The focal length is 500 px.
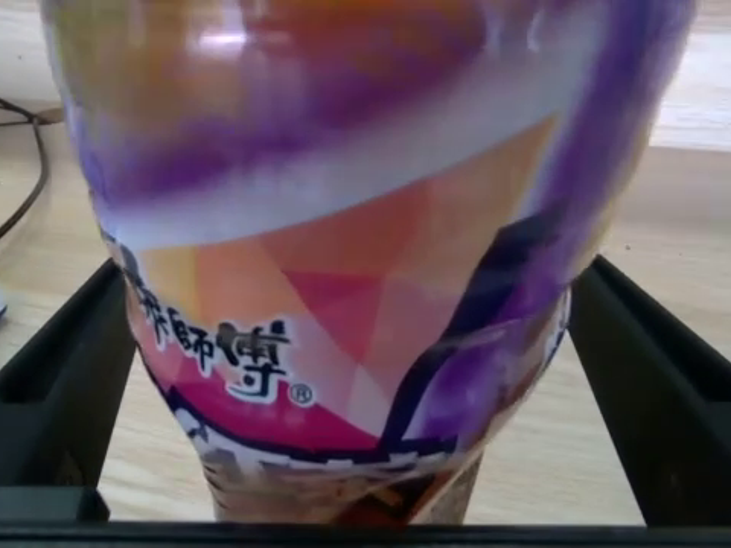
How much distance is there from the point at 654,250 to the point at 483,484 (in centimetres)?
19.4

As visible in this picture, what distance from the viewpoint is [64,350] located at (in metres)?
0.084

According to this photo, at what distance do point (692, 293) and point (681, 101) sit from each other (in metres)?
0.196

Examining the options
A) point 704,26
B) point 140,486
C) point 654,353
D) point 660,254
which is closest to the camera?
point 654,353

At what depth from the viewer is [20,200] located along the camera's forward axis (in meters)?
0.351

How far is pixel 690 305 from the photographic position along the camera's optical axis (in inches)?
10.69

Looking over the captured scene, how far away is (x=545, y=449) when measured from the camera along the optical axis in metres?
0.202

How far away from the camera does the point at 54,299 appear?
0.260m

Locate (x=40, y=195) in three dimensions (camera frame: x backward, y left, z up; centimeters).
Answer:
(-35.6, 24.5, 5.9)

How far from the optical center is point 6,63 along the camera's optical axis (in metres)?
0.484

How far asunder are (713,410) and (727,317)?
0.225m

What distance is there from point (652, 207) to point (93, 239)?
36.3 cm

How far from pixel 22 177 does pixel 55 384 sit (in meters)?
0.392

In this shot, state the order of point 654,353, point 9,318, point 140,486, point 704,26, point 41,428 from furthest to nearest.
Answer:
point 704,26 > point 9,318 > point 140,486 > point 654,353 > point 41,428

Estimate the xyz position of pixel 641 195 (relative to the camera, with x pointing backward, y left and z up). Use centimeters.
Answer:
(-35.6, -18.6, 5.3)

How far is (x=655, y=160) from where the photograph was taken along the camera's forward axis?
1.308 ft

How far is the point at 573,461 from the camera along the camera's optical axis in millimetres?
198

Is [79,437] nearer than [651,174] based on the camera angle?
Yes

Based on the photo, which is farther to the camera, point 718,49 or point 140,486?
point 718,49

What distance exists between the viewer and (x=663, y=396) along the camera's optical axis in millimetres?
86

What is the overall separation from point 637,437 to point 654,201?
1.001 ft

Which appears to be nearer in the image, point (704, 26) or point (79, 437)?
point (79, 437)

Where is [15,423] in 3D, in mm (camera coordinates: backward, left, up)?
(-67, 50, -22)
